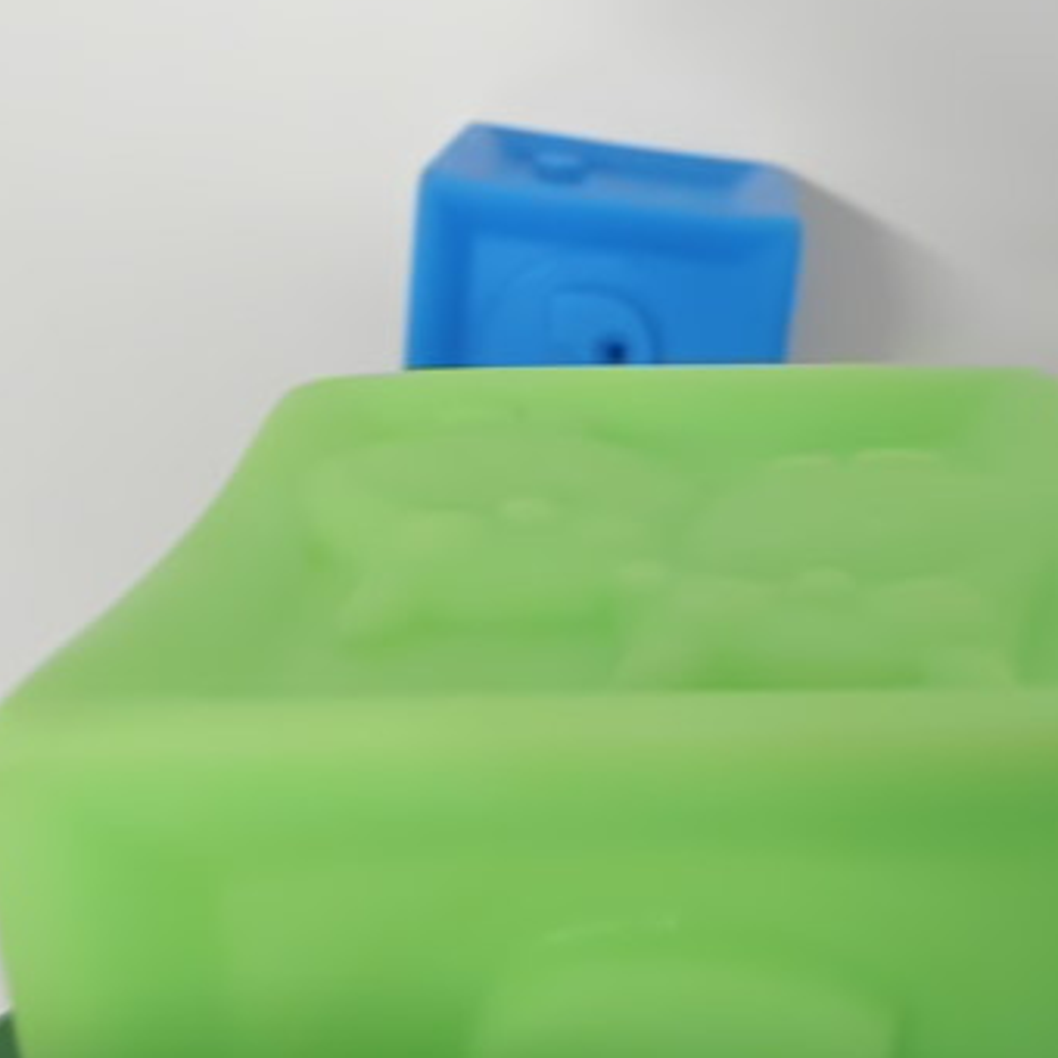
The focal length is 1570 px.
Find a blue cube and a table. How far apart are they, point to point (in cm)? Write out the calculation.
Blue cube: pixel (599, 250), depth ≈ 22.0 cm
Table: pixel (29, 57), depth ≈ 26.2 cm
Offset across the image ≈ 10.3 cm
Depth offset = 26.2 - 22.0 = 4.2 cm
Straight-line distance = √(offset across the image² + depth offset²) = √(10.3² + 4.2²) = 11.1 cm
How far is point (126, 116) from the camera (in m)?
0.264
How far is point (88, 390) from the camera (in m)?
0.278
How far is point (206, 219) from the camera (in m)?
0.269
